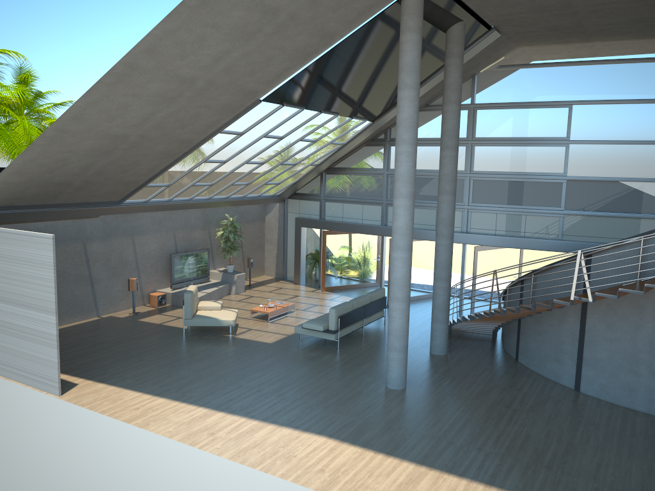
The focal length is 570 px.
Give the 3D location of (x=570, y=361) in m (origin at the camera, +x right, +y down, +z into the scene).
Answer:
(4.51, 2.16, 10.53)

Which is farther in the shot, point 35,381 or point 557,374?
point 557,374

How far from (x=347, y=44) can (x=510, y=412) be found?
7.01m

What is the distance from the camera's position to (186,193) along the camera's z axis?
1479cm

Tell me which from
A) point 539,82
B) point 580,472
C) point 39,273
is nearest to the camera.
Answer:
point 580,472

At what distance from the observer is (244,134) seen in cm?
1236

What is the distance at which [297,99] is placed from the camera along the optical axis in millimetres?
11763

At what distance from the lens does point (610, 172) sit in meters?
14.0

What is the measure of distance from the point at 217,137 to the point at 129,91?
3.19 meters

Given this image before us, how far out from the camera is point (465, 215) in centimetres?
1567

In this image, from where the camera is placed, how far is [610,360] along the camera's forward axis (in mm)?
9883

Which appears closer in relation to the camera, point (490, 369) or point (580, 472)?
point (580, 472)

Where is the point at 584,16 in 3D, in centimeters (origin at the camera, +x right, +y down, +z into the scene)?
(521, -464, 1150)

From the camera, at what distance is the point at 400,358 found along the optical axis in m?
10.2

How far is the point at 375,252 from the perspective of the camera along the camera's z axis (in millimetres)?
19148

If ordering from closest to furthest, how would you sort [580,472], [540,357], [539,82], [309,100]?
[580,472] < [540,357] < [309,100] < [539,82]

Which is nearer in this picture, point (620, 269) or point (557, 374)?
point (620, 269)

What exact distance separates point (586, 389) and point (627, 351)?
1073mm

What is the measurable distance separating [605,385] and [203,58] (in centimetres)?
875

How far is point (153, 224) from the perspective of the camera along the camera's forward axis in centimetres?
1596

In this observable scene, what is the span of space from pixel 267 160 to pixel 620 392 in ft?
31.5

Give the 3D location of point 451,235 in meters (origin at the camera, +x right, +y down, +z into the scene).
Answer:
(2.61, -0.21, 11.96)

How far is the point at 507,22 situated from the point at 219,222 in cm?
1046
